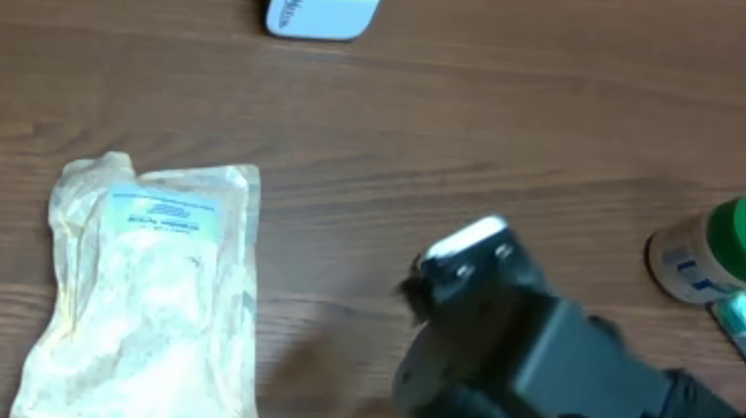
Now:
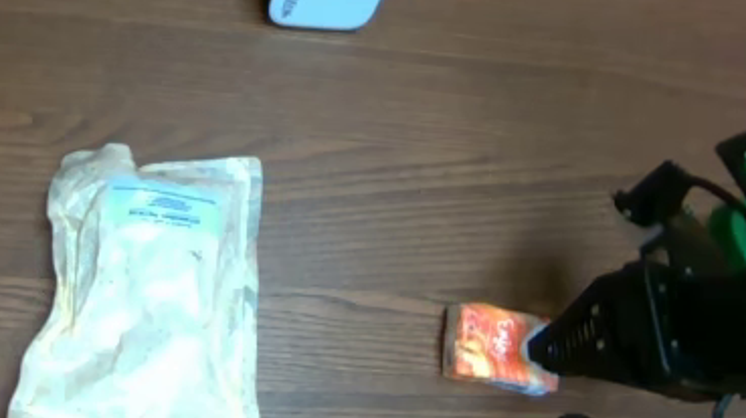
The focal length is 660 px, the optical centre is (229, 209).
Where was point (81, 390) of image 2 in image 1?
[82, 395]
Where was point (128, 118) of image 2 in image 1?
[128, 127]
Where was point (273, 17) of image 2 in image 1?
[271, 27]
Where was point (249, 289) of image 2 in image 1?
[248, 295]
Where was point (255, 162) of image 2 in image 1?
[253, 170]
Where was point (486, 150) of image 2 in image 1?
[482, 157]
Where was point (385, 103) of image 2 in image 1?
[381, 112]
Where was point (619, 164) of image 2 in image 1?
[614, 169]
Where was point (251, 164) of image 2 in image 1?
[249, 172]
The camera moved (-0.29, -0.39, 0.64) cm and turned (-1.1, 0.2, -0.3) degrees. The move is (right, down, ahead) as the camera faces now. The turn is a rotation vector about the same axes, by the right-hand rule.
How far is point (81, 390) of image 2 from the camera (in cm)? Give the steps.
In image 1: (82, 395)
Lens distortion: small
Corrected for the turn = (82, 395) rotated by (1.1, -0.2, 0.3) degrees = (79, 381)
Shift in y = 381 − 390 = -9 px, too small to triangulate
Depth ≈ 38.8 cm
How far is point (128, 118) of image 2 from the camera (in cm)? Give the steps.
In image 1: (128, 127)
Lens distortion: small
Corrected for the turn = (128, 127) rotated by (1.1, -0.2, 0.3) degrees = (126, 114)
Shift in y = 114 − 118 = -4 px, too small to triangulate
Depth ≈ 48.8 cm
